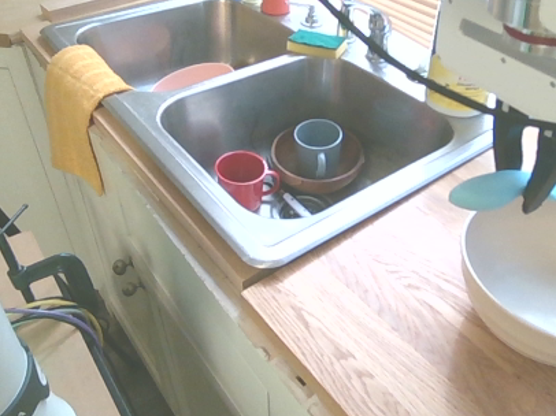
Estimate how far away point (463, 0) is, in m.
0.41
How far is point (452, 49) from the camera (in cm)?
44.3
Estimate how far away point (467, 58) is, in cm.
43.0
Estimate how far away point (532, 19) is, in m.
0.33
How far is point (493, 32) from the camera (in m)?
0.40
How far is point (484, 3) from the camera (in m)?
0.39
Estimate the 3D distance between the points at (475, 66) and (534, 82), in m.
0.06
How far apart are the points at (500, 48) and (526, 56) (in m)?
0.02
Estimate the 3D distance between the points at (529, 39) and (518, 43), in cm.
3.1
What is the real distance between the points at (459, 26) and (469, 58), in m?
0.03
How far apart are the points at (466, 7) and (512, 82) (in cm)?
6.8
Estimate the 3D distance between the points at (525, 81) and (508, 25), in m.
0.05
